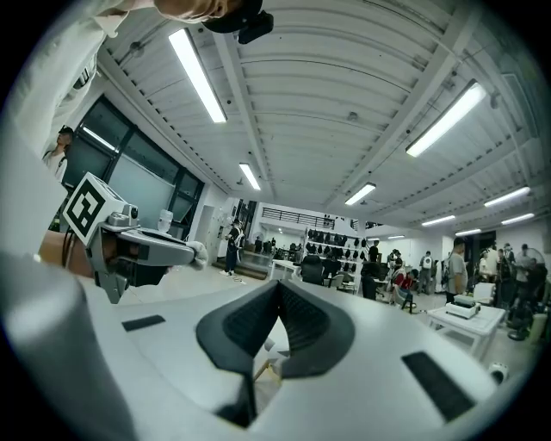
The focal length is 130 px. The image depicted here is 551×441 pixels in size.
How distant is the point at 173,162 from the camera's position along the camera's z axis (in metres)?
2.65

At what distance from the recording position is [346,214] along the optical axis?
170.32 inches

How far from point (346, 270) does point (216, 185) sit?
506.6 centimetres

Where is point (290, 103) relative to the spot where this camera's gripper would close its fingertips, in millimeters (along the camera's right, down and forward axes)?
(128, -1491, 1230)

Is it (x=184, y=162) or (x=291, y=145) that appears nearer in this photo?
(x=291, y=145)

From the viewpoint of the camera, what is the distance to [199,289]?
206.2cm

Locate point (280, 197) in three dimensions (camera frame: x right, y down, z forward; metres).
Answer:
(-0.027, -0.704, 4.660)

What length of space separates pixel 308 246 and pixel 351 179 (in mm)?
2285

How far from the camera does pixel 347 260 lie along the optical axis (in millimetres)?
3687

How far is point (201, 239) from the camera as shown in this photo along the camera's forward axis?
3.40 metres

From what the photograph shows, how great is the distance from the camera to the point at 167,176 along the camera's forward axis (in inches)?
106.26

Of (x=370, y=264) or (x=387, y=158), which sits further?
(x=387, y=158)

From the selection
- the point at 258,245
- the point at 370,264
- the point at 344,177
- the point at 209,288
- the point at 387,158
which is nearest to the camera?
the point at 370,264

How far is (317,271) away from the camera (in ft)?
8.62

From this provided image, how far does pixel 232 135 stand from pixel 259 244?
356.3 centimetres

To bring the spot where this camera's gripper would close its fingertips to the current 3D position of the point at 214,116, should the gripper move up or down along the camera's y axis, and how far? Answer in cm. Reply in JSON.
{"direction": "up", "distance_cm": 129.7}

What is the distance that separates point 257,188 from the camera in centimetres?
336.8

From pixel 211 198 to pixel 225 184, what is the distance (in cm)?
79.1

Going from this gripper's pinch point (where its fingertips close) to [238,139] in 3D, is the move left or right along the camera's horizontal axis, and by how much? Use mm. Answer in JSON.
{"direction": "left", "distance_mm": 791}

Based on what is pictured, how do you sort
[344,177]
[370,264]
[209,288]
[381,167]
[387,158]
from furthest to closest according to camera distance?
[344,177] > [209,288] > [381,167] > [387,158] > [370,264]

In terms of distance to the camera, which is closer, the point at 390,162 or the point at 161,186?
the point at 390,162

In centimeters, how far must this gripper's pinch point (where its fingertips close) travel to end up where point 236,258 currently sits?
377.8

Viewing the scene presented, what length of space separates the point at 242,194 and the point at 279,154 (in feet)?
9.24

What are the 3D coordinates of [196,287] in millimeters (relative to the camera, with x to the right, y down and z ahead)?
(-1672, 1394, 2128)

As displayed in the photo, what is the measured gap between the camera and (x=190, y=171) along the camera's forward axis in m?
3.21

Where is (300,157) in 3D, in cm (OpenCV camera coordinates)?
(38.6, -116.4, 237.8)

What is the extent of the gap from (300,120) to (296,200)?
3168 mm
